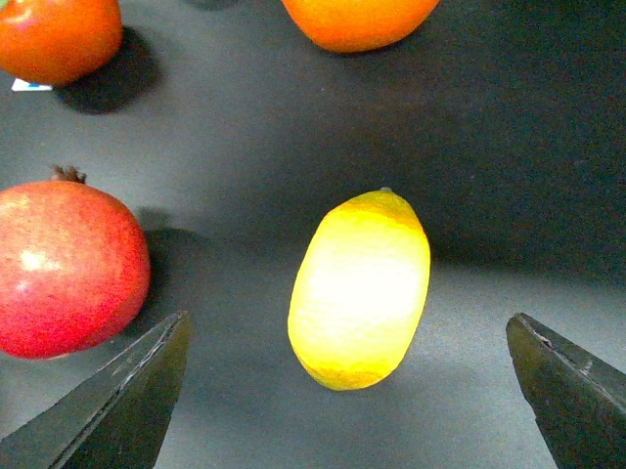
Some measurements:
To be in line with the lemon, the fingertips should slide 0.8 cm to the right.
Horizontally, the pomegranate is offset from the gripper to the left.
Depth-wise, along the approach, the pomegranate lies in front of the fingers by 4.6 cm.
